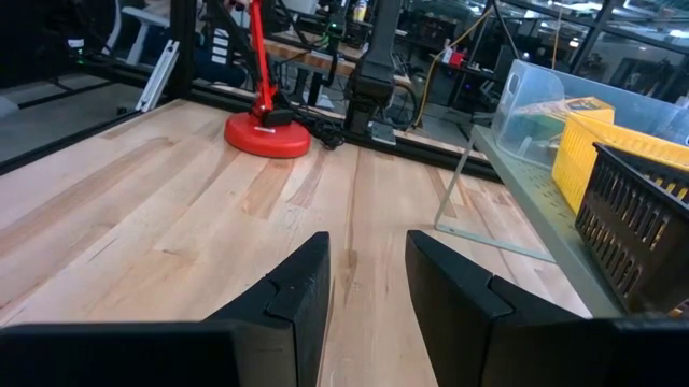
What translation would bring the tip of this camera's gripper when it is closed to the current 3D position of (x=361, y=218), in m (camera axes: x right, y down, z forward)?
(0.014, 0.020, 0.361)

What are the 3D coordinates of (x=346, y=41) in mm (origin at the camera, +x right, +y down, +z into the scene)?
(15, -783, 1834)

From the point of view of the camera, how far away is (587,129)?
271 millimetres

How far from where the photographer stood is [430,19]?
144.09 inches

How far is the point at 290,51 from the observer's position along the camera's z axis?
1572mm

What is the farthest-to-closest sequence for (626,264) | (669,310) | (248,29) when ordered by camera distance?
(248,29), (626,264), (669,310)

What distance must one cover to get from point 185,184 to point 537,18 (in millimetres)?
4600

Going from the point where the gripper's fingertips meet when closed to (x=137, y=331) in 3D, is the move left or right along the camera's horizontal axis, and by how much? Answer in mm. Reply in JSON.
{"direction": "left", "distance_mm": 31}

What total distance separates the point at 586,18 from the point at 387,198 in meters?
4.610

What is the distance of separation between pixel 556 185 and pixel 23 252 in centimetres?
45.3

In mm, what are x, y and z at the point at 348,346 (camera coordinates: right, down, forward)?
(4, 130, 290)

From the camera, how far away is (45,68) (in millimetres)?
681

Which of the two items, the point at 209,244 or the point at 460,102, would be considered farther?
the point at 460,102

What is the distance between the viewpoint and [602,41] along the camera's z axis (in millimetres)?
3819

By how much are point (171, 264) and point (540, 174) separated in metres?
0.345

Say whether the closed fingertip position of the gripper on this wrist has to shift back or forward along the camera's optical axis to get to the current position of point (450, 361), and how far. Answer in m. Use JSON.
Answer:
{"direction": "back", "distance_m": 0.032}

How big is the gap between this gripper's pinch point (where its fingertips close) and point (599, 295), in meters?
0.135

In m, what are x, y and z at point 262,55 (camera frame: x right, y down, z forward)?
(-0.137, -0.229, 0.591)

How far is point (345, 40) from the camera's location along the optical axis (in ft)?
5.999

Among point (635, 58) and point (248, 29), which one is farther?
point (635, 58)

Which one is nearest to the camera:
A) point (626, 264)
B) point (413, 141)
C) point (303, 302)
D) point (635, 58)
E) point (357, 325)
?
point (303, 302)

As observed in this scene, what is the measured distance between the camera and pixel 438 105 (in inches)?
155.32

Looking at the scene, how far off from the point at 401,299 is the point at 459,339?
0.295 m

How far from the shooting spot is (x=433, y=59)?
357.9 cm

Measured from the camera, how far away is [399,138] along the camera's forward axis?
756mm

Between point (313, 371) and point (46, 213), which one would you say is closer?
point (313, 371)

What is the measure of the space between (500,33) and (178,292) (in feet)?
13.615
